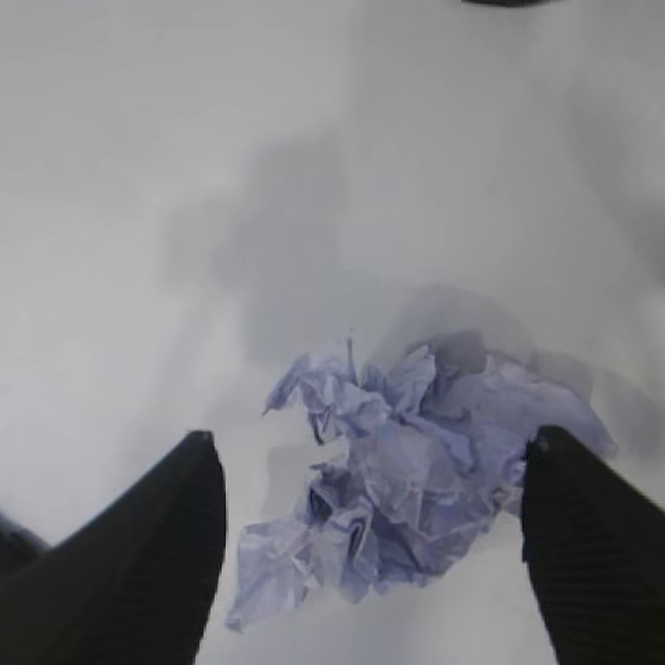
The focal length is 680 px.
Measured at the fingertips, my distance to the waste paper seen at (414, 477) is 0.04 metres.
